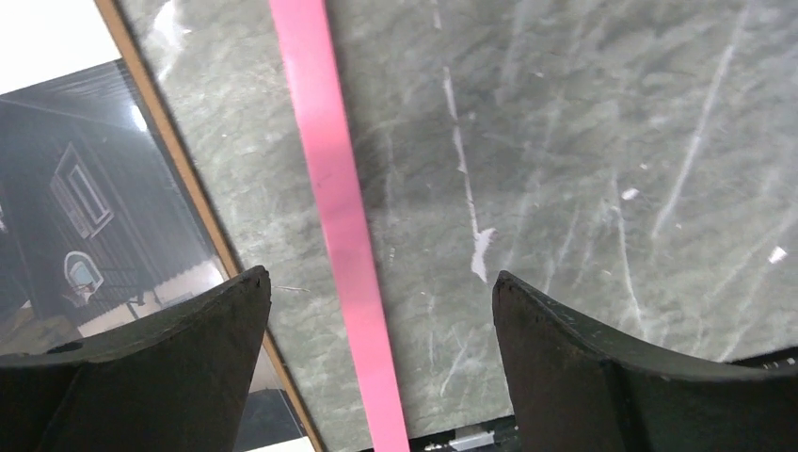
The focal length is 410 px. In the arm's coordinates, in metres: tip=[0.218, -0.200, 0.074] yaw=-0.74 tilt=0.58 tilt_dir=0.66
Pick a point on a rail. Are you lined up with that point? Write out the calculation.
Rail: at (330, 141)
Going straight down, the gripper lands at: (372, 223)
Offset right in the image: about -0.020 m
Offset up in the image: about 0.043 m
Image right, in the arm's axes = (cos(yaw), sin(yaw)) = (cos(-0.74), sin(-0.74)) = (0.738, -0.674)
Image up, in the arm's axes = (-sin(yaw), cos(yaw)) = (0.674, 0.738)
Move = offset right * image right + offset up * image up = -0.020 * (0.738, -0.674) + 0.043 * (0.674, 0.738) = (0.014, 0.045) m
Goal = tip + move = (0.218, -0.200) + (0.014, 0.045) = (0.232, -0.155) m
Length of the move = sqrt(0.014^2 + 0.045^2) = 0.047 m
Lined up (within 0.02 m)? 0.047 >= 0.02, so no
